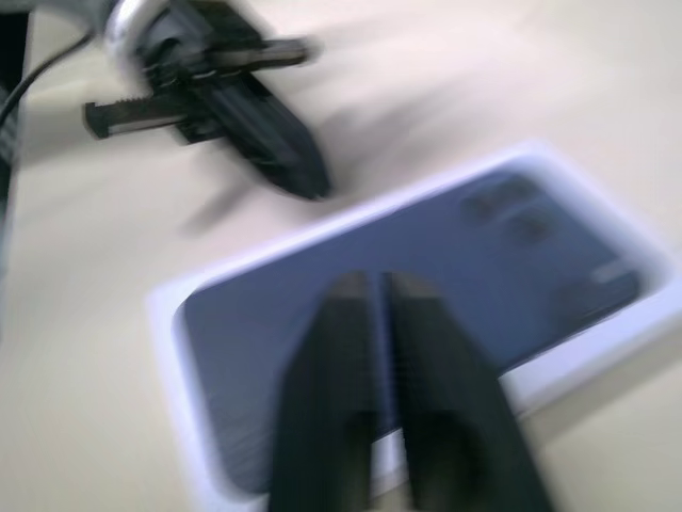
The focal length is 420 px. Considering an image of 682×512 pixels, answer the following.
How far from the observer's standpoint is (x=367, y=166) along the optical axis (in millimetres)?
218

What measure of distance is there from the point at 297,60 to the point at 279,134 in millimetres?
59

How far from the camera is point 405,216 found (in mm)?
184

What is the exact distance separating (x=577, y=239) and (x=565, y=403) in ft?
0.217

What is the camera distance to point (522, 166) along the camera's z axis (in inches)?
7.82

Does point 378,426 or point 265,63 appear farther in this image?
point 265,63

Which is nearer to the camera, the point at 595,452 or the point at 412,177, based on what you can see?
the point at 595,452

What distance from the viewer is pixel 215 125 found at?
193 millimetres

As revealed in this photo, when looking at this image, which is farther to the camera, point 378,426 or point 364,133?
point 364,133

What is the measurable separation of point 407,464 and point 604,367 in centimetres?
10.4

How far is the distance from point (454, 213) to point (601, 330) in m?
0.069

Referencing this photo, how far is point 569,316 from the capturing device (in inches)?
5.86

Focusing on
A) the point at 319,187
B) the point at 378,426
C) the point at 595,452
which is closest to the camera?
the point at 378,426

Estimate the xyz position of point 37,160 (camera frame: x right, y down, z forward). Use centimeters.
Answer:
(-19.1, -6.1, 26.7)

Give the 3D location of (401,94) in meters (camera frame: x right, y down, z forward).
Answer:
(0.040, -0.099, 0.257)

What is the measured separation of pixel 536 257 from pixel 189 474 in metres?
0.144

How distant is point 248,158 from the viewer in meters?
0.191

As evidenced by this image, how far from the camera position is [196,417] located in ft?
0.468

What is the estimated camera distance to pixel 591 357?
0.142m

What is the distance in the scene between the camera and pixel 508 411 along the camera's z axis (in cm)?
6.2

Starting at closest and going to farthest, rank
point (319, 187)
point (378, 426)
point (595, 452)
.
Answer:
point (378, 426) → point (595, 452) → point (319, 187)

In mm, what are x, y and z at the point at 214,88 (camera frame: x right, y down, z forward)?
(-53, -74, 183)

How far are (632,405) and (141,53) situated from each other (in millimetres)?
246
